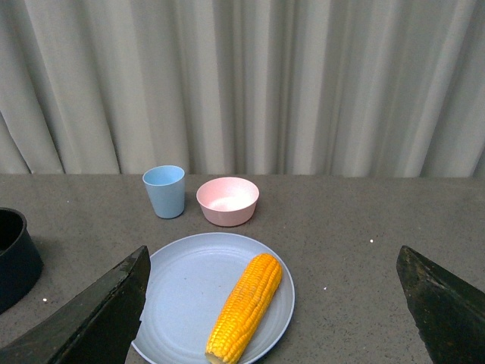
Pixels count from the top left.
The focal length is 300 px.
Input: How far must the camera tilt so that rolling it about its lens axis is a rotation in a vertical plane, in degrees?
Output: 30°.
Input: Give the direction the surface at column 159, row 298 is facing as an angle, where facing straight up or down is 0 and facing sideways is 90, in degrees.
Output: 4°.
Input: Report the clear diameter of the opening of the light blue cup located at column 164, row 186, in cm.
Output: 7 cm.
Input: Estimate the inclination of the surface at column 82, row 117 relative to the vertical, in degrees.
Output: 4°.
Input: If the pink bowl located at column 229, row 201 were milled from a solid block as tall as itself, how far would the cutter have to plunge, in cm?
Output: 4 cm.
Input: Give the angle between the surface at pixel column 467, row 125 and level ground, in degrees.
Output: 86°.
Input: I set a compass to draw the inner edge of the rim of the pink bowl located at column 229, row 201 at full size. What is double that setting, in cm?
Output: 12 cm.
